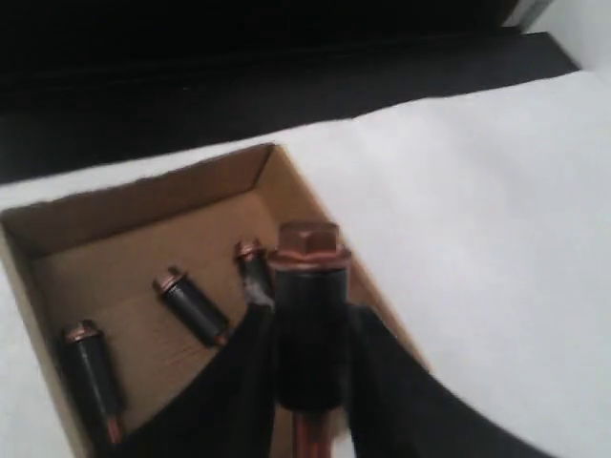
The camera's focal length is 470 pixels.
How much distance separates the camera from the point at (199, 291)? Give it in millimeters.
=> Roughly 280 mm from the viewpoint.
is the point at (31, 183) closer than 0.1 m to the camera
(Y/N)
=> N
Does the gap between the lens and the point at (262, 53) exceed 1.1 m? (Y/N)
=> N
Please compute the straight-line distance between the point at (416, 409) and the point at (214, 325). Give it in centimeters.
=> Looks like 21.3 cm.
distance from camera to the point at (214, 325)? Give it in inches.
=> The depth is 10.7 in.
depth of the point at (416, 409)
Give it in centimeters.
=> It's about 7.2 cm away.
